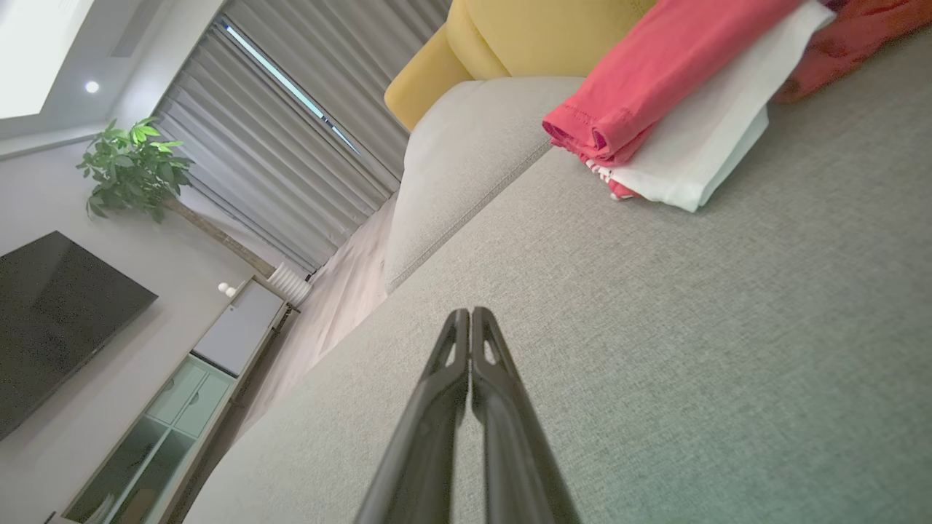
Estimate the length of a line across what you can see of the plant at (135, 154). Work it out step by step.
True span ~ 66.8 cm
Edges: (130, 208), (138, 122)
Apparent span = sqrt((138 - 130)**2 + (208 - 122)**2) = 86 px
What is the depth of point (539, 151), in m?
0.573
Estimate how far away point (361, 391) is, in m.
0.327
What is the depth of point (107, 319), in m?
2.104
